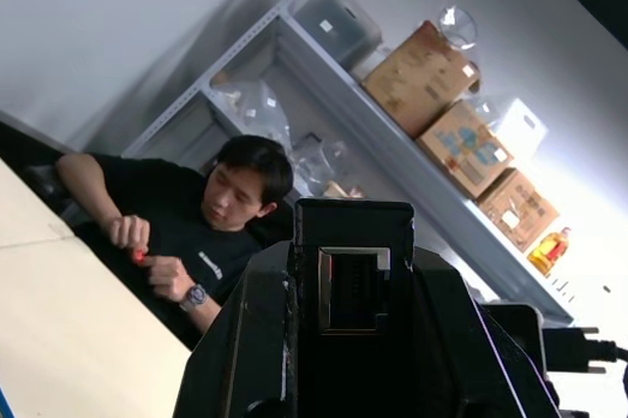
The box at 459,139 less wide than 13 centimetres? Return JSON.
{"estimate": false}
